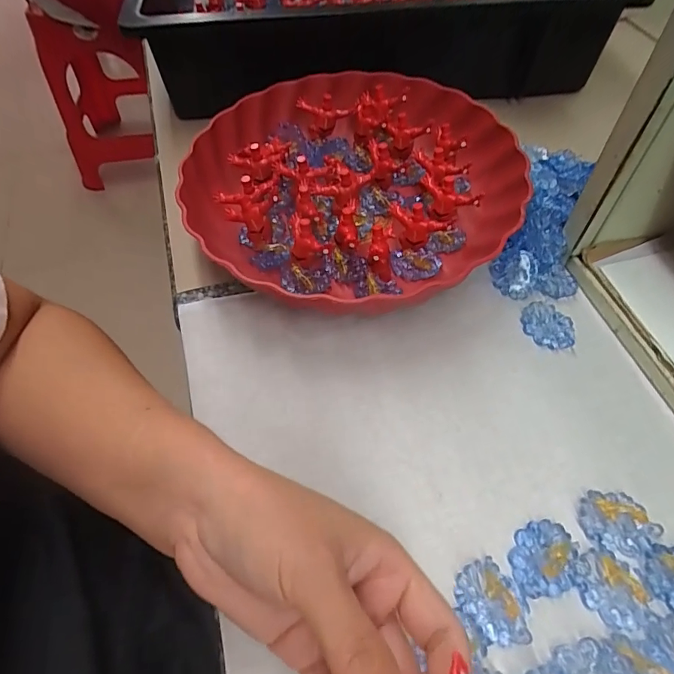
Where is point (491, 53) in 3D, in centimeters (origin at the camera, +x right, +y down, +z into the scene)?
(13.4, -24.6, 40.1)

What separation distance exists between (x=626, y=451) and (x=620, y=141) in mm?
179

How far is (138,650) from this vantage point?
0.29 m

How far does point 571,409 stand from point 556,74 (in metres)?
0.32

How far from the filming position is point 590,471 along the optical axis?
259 millimetres

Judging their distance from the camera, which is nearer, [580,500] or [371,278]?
[580,500]

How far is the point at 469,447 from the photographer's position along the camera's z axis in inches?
10.62

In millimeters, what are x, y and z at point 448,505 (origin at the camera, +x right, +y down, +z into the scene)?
(61, 92, 251)

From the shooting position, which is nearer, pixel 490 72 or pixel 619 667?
pixel 619 667

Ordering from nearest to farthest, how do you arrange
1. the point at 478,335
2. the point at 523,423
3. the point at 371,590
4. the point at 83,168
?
the point at 371,590
the point at 523,423
the point at 478,335
the point at 83,168

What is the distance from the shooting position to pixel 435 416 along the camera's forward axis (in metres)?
0.28

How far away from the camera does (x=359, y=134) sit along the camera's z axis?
37.3 centimetres

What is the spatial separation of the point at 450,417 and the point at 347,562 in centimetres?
13.3

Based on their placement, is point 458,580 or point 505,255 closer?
point 458,580

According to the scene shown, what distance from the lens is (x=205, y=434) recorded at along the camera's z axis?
0.21m

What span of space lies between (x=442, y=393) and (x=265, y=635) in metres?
0.16

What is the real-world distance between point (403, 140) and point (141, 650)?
1.298 ft

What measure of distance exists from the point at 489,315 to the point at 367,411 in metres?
0.11

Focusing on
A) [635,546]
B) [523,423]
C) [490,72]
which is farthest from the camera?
[490,72]

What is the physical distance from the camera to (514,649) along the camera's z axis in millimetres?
216

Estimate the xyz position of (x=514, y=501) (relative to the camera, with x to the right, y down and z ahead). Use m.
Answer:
(0.097, 0.089, 0.251)

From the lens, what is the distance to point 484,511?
24.8 centimetres

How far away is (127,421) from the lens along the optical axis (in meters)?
0.22
